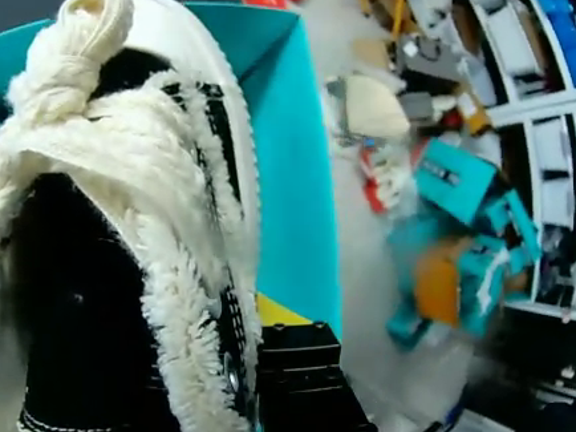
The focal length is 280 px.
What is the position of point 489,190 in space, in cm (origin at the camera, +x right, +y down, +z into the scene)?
(85.2, -8.5, 95.9)

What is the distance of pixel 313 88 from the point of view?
176 mm

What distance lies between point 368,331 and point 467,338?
133.4 centimetres

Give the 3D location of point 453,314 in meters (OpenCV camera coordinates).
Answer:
(0.715, 0.422, 1.000)

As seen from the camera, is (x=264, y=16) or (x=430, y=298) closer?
(x=264, y=16)

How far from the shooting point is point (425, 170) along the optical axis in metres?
1.202

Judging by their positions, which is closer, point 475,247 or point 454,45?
point 475,247

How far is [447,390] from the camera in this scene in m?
1.889

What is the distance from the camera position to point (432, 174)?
1165 millimetres

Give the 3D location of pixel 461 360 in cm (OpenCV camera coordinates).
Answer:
(158.4, 129.0, 191.5)

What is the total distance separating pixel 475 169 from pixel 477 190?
3.57 inches

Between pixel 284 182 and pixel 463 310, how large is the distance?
110.7cm

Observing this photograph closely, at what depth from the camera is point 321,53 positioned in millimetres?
1236

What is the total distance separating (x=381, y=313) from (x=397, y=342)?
293mm

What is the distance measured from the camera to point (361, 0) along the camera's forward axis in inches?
52.50

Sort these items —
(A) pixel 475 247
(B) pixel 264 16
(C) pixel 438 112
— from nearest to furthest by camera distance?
(B) pixel 264 16 < (A) pixel 475 247 < (C) pixel 438 112

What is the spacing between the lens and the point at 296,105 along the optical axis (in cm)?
19.4

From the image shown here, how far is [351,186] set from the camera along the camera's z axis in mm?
1275

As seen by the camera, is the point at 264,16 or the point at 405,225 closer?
the point at 264,16

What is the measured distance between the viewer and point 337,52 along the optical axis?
127.6 cm

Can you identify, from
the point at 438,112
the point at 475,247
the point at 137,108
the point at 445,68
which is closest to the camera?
the point at 137,108

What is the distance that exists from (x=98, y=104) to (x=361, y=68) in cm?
141.4

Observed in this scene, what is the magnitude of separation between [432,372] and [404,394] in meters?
0.308
